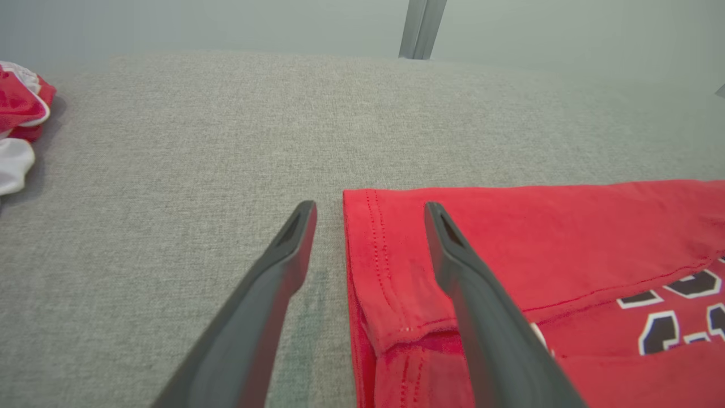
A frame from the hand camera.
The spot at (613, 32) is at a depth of 613 mm.
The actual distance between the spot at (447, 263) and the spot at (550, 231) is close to 120 mm.
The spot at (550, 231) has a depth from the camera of 162 mm.
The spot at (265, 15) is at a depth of 520 mm.
